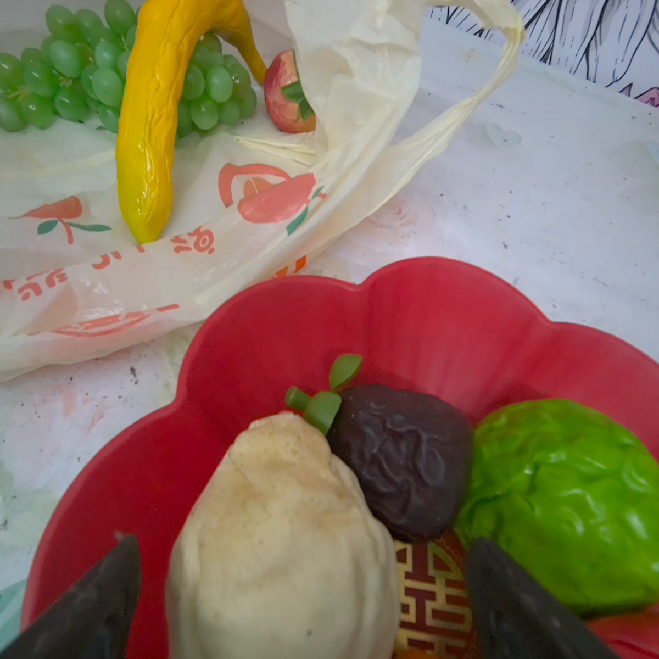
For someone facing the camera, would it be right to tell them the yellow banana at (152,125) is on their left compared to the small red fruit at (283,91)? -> No
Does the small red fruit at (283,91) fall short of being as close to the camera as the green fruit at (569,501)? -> Yes
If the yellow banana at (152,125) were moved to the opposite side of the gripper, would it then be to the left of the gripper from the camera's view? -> No
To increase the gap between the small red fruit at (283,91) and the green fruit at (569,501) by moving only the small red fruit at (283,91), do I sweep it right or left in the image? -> Left
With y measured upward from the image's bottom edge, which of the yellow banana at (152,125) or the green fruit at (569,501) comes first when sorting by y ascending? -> The green fruit
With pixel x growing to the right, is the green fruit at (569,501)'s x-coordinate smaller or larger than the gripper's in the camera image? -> Larger
